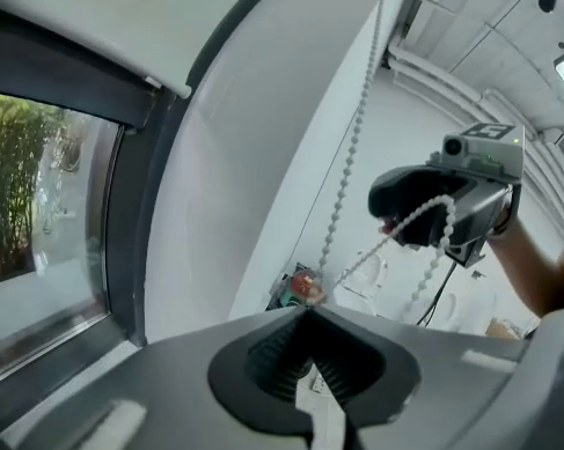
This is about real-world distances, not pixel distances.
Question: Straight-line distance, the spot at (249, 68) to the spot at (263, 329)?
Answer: 35.2cm

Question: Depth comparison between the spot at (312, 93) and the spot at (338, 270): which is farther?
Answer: the spot at (338, 270)

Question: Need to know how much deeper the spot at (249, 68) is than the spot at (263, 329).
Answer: 15.6cm

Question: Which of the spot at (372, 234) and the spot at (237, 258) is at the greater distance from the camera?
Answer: the spot at (372, 234)

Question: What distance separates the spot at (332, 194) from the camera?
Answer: 160.2cm

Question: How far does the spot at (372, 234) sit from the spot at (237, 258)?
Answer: 161.5cm

